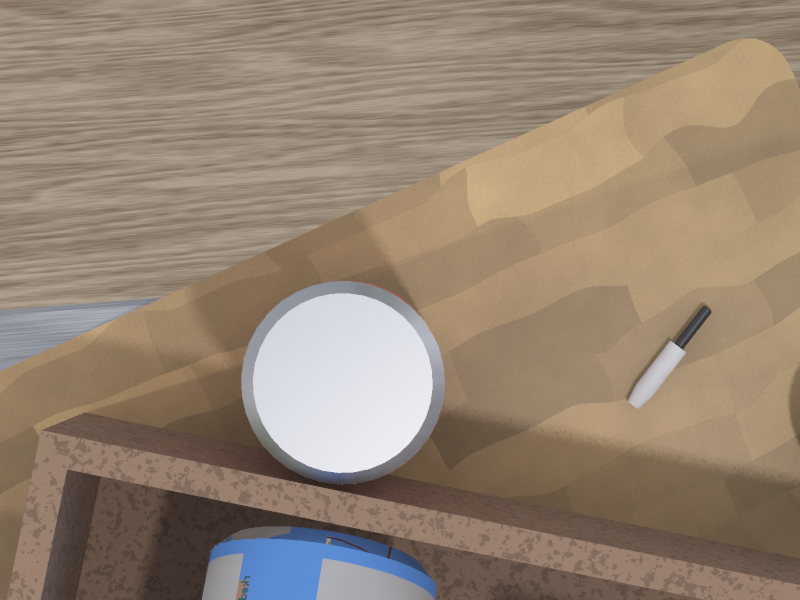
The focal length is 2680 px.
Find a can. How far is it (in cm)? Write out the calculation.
Pixel: (343, 382)
Edge pixels: (241, 382), (444, 382)
Span in pixels = 444 − 241 = 203 px
Physical span ≈ 6.6 cm
Distance = focal length × physical span ÷ span in pixels = 2680 × 6.6 ÷ 203 = 87.1 cm
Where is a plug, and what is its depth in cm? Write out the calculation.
Pixel: (666, 362)
Edge pixels: (633, 404), (708, 308)
Span in pixels = √((708 − 633)² + (404 − 308)²) = 122 px
Physical span ≈ 4.5 cm
Distance = focal length × physical span ÷ span in pixels = 2680 × 4.5 ÷ 122 = 98.9 cm
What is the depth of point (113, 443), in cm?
87.2
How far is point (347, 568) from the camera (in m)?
0.87
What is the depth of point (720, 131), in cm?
98.6
